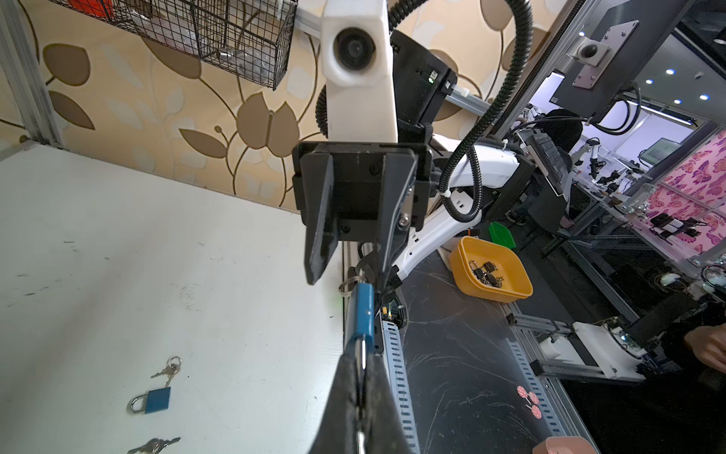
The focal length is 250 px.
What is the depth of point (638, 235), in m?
2.310
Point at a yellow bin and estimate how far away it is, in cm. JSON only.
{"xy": [475, 249], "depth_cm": 81.1}
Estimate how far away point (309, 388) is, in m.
0.424
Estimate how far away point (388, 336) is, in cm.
54.9
